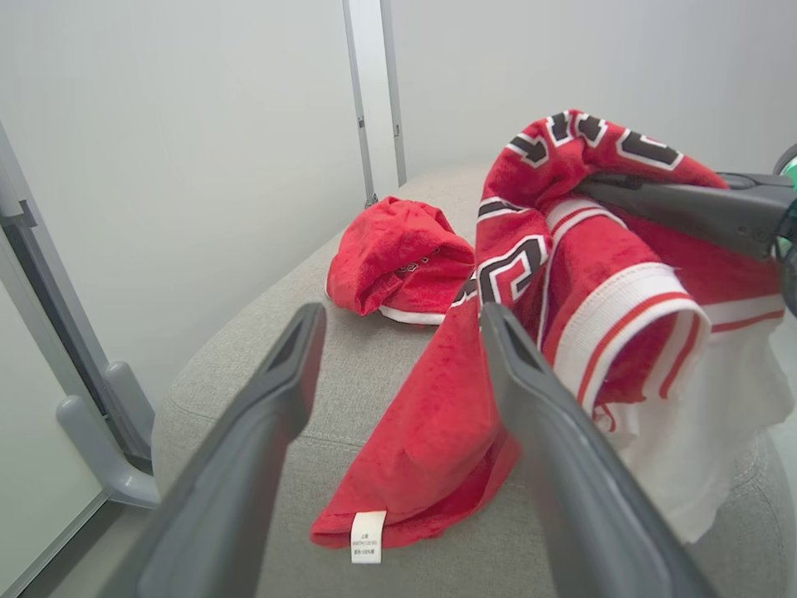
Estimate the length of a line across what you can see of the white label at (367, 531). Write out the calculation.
Actual span ~ 3.2 cm
Edges: (363, 563), (370, 511)
Span in pixels = sqrt((370 - 363)**2 + (563 - 511)**2) = 52 px
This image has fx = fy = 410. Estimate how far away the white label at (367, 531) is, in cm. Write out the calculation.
Depth = focal length * actual span / span in pixels = 410 * 3.2 / 52 = 25.2 cm
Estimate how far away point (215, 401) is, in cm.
36.6
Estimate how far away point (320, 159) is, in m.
1.174
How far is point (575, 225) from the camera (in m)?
0.167
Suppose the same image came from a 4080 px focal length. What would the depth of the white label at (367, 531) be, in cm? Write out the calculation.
Depth = focal length * actual span / span in pixels = 4080 * 3.2 / 52 = 251.1 cm
